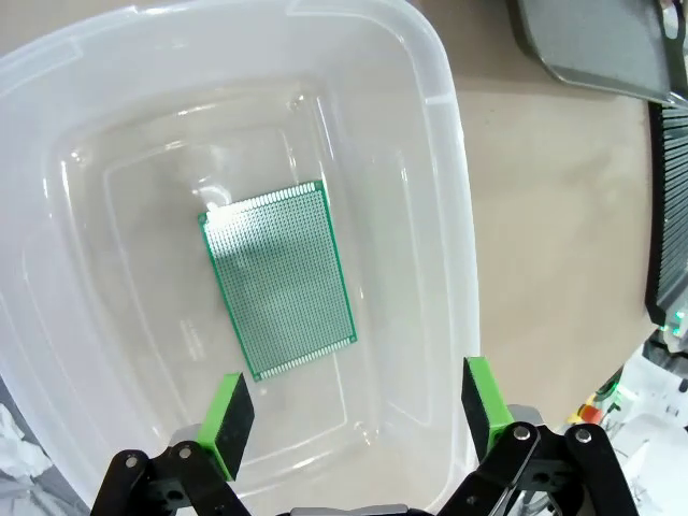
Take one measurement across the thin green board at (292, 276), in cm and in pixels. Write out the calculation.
Actual size: about 8.1 cm
Opposite edges: (224, 298), (340, 262)
Size in the image = sqrt((340 - 224)^2 + (298 - 262)^2) = 121 px
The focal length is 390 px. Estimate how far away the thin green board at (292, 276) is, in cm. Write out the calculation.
Distance from the camera = focal length * actual size / size in the image = 390 * 8.1 / 121 = 26.1 cm
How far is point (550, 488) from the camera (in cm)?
8.4
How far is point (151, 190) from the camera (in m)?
0.207
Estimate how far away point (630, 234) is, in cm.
44.2
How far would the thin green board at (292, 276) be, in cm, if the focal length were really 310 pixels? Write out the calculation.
Distance from the camera = focal length * actual size / size in the image = 310 * 8.1 / 121 = 20.8 cm
